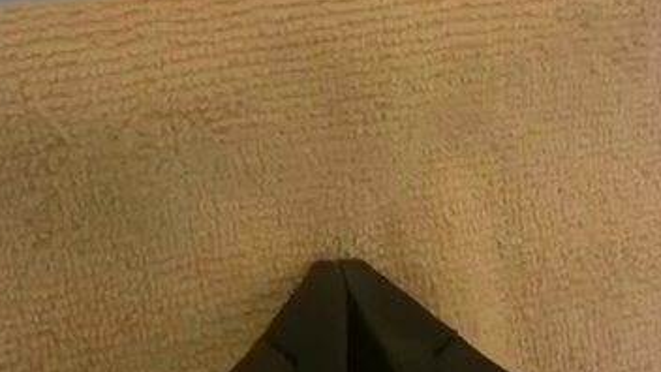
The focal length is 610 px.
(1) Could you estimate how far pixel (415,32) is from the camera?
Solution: Roughly 11.2 cm.
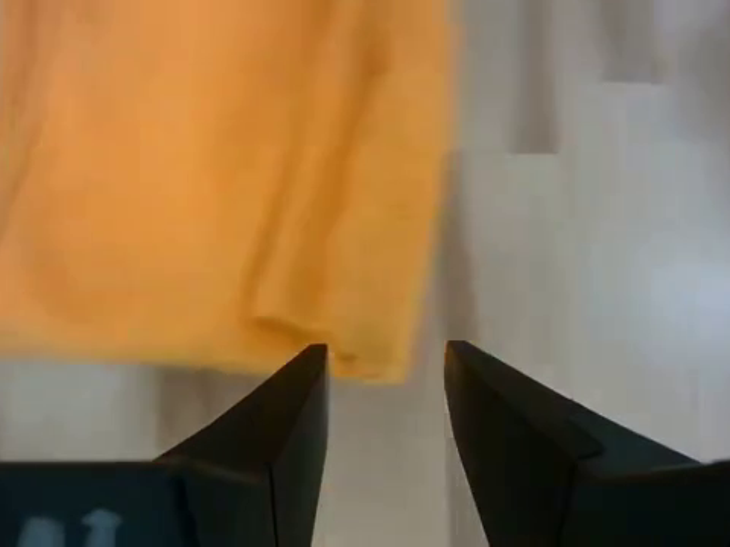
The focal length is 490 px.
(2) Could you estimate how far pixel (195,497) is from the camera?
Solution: Roughly 3.5 cm.
